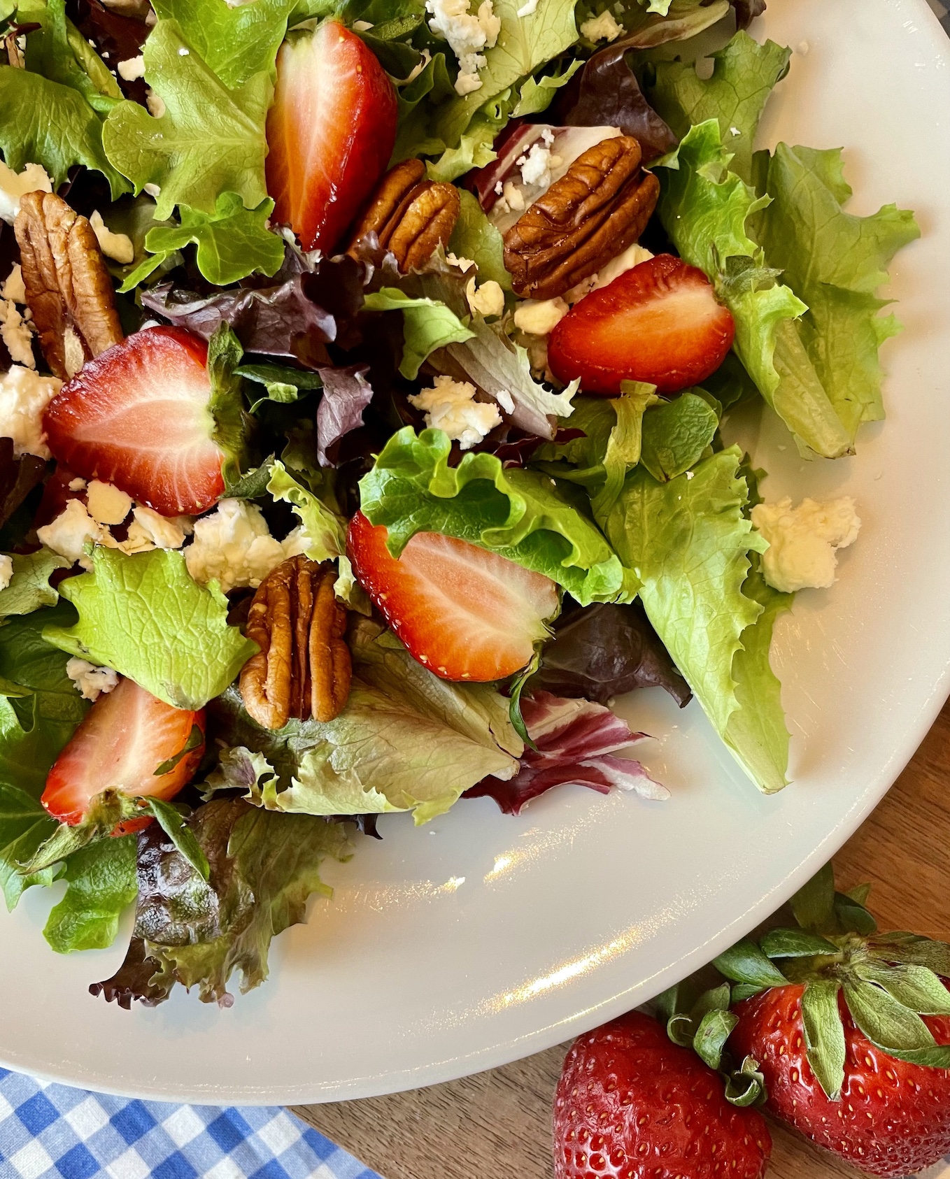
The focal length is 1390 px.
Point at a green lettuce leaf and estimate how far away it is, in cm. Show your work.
Pixel: (709, 601)
Edge pixels: (671, 480), (769, 789)
Span in pixels = √((769 - 671)² + (789 - 480)²) = 324 px
Actual span ≈ 5.2 cm
Depth = focal length · actual span / span in pixels = 1390 · 5.2 / 324 = 22.3 cm
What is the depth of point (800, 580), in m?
0.222
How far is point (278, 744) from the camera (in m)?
0.228
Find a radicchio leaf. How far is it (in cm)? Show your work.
Pixel: (570, 754)
Edge pixels: (466, 790), (643, 738)
Span in pixels = √((643 - 466)² + (790 - 738)²) = 184 px
Actual span ≈ 3.1 cm
Depth = focal length · actual span / span in pixels = 1390 · 3.1 / 184 = 23.4 cm
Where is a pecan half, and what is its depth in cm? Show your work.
Pixel: (65, 282)
Edge pixels: (41, 192), (84, 362)
Span in pixels = √((84 - 41)² + (362 - 192)²) = 175 px
Actual span ≈ 2.9 cm
Depth = focal length · actual span / span in pixels = 1390 · 2.9 / 175 = 23.0 cm
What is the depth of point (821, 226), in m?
0.231
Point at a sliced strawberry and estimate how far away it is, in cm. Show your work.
Pixel: (328, 132)
Edge pixels: (314, 247), (338, 24)
Span in pixels = √((338 - 314)² + (247 - 24)²) = 224 px
Actual span ≈ 3.7 cm
Depth = focal length · actual span / span in pixels = 1390 · 3.7 / 224 = 23.0 cm
